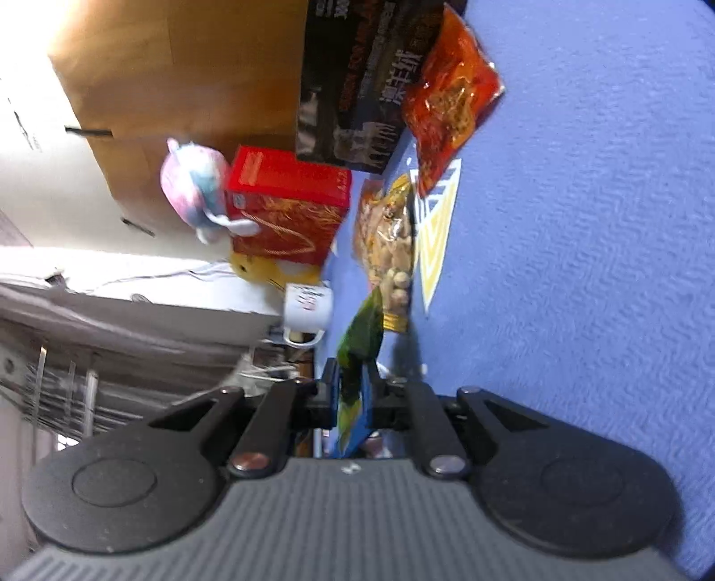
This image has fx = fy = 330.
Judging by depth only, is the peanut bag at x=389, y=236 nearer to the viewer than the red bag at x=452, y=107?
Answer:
No.
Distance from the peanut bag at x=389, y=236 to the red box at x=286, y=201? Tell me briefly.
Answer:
The straight-line distance between the red box at x=286, y=201 and the peanut bag at x=389, y=236 is 332mm.
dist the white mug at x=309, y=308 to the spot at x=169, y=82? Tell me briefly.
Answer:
The real-world distance between the white mug at x=309, y=308 and the spot at x=169, y=82 is approximately 450mm.
